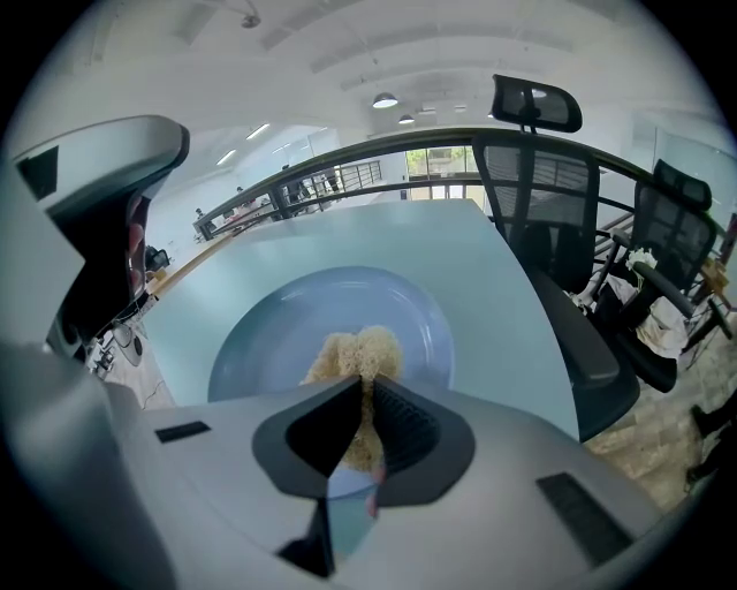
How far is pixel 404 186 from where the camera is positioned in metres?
0.769

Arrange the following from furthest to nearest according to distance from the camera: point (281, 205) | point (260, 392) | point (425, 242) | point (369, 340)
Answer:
point (281, 205) → point (425, 242) → point (260, 392) → point (369, 340)

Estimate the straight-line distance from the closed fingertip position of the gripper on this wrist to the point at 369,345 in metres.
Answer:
0.017

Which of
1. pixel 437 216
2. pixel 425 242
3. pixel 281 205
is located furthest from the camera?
pixel 281 205

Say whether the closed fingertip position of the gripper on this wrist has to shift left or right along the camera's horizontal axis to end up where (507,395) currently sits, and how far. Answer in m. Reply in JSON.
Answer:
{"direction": "right", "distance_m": 0.124}

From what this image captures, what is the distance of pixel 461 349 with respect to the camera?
0.153 m

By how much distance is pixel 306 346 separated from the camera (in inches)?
7.74

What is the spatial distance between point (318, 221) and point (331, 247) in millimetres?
294

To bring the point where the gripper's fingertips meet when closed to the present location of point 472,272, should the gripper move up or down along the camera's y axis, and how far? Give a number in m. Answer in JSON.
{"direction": "up", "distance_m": 0.074}

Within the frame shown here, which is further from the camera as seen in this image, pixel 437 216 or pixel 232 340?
pixel 437 216

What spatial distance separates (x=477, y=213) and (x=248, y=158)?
7304mm

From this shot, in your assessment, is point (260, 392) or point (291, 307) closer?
point (260, 392)

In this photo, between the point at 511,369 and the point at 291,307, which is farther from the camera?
the point at 291,307

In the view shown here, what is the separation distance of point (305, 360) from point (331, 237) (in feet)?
1.191

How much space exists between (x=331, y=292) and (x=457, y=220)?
376 millimetres

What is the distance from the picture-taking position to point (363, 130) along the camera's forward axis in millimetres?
4912

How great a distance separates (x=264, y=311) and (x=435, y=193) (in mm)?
7670

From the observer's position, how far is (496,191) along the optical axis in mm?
385

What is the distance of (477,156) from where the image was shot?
37.0cm

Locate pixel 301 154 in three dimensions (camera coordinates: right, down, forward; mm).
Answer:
(-2115, -4164, 4493)

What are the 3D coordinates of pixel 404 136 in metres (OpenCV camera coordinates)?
(0.161, -0.652, 0.604)

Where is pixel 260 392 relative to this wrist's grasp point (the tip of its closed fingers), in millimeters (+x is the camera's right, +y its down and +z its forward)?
(-113, 66, 51)

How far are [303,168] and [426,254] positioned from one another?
3.048 feet

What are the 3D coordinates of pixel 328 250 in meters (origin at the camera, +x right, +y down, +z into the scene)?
(-0.093, -0.085, 0.401)

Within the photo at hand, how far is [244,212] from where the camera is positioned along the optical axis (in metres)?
2.349

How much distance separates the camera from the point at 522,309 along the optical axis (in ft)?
0.549

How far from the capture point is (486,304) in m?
0.188
